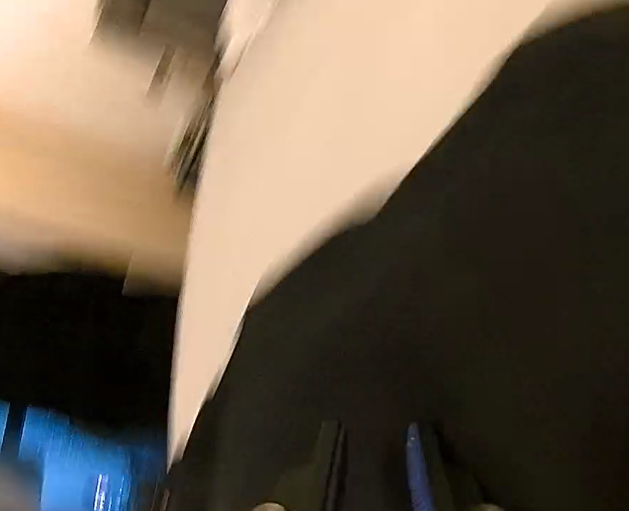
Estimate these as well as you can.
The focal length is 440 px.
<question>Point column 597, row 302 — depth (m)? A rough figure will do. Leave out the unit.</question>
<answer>0.10</answer>
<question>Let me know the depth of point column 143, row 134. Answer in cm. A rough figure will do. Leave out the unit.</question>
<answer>258</answer>
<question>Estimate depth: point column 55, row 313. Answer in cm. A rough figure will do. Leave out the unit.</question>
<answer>111</answer>
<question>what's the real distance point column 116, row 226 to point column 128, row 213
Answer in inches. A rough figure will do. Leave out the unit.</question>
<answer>4</answer>
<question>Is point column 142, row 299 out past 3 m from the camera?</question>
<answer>no</answer>
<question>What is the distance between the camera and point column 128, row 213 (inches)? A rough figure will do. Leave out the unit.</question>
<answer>78</answer>
